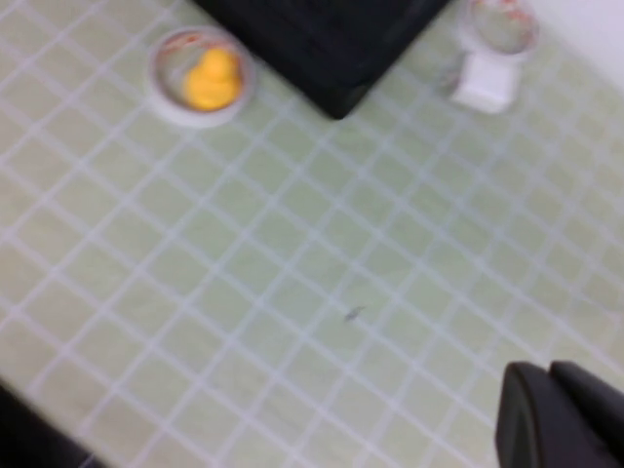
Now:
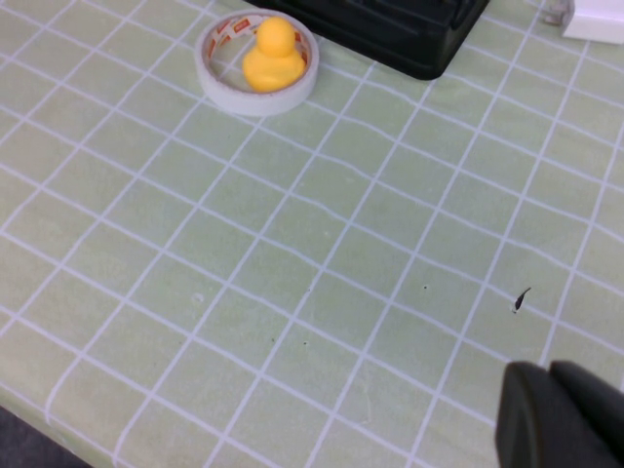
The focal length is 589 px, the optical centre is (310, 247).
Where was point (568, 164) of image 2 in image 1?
[421, 213]
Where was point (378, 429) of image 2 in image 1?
[229, 394]
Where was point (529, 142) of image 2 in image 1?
[398, 190]
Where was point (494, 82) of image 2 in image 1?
[387, 131]
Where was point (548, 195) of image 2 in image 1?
[398, 236]
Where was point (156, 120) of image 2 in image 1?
[102, 115]
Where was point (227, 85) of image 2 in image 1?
[169, 96]
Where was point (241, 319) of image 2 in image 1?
[145, 298]
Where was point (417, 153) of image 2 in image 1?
[310, 184]
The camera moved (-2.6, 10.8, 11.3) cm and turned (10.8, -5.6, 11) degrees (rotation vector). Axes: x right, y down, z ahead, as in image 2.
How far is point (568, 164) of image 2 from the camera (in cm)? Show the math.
Same point in image 1: (421, 213)
Lens distortion: small
Corrected for the turn = (421, 213) rotated by (-10.8, 5.6, -11) degrees = (484, 298)
Disparity in y = 298 - 164 = 134 px
Pixels from centre = 298 - 247 = 51 px
Depth = (focal length * move down - pixels from centre * move ahead) / disparity = (589 * 10.8 - 51 * 11.3) / 134 = (6361.2 - 576.3) / 134 = 5784.9 / 134 = 43.2 cm
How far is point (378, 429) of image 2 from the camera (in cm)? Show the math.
Same point in image 1: (229, 394)
Lens distortion: small
Corrected for the turn = (229, 394) rotated by (-10.8, 5.6, -11) degrees = (326, 526)
Disparity in y = 526 - 429 = 97 px
Pixels from centre = 526 - 247 = 279 px
Depth = (focal length * move down - pixels from centre * move ahead) / disparity = (589 * 10.8 - 279 * 11.3) / 97 = (6361.2 - 3152.7) / 97 = 3208.5 / 97 = 33.1 cm
